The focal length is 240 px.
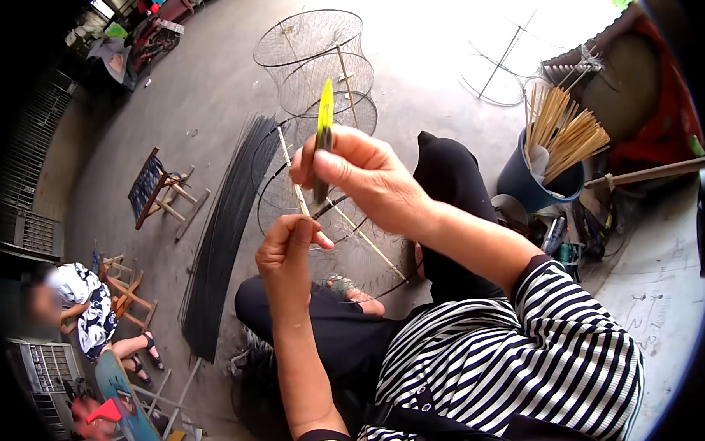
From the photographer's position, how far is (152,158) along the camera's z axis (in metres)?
0.78

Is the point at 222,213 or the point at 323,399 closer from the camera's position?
the point at 323,399

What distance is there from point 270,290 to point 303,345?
8.9cm

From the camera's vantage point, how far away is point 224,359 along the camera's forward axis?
773mm

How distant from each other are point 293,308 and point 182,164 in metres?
1.31

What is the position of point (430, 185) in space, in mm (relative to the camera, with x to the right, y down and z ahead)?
(128, -58, 379)

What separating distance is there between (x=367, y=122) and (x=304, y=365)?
2.812ft

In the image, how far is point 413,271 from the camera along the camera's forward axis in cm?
73.4

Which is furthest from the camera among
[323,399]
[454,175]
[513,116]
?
[513,116]

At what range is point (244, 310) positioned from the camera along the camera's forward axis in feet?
1.29

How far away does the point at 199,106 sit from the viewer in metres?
1.20

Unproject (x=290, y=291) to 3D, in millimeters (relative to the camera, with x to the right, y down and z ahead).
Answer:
(-64, 73, 236)

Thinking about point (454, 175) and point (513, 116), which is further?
point (513, 116)

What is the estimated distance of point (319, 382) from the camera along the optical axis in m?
0.28

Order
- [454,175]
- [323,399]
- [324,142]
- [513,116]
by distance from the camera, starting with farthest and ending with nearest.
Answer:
[513,116]
[454,175]
[323,399]
[324,142]

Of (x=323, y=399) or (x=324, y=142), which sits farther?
(x=323, y=399)

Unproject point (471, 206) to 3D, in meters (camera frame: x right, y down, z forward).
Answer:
(0.194, -0.023, 0.355)

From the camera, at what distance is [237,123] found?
1059 millimetres

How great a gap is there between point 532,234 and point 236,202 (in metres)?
1.07

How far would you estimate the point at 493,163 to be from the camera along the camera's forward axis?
761mm

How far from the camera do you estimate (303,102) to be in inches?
36.67

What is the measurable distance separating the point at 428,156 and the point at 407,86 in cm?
69.8

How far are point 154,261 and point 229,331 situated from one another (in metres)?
0.66
